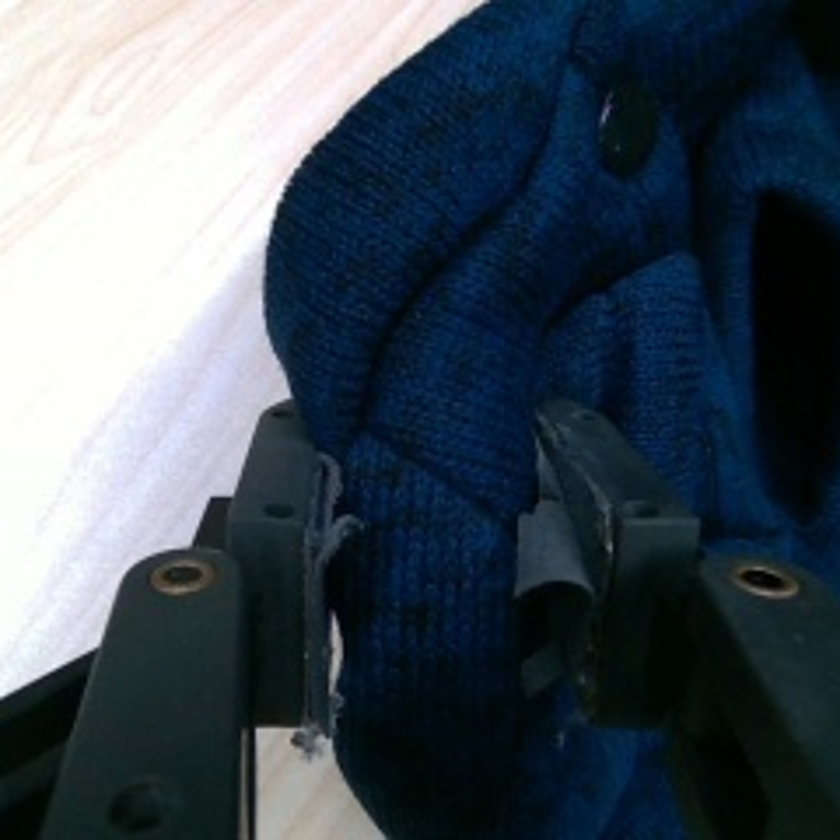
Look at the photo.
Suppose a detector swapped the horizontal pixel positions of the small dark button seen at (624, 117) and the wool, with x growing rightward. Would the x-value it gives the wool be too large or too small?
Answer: Too large
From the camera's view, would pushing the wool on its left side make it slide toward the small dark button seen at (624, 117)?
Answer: Yes
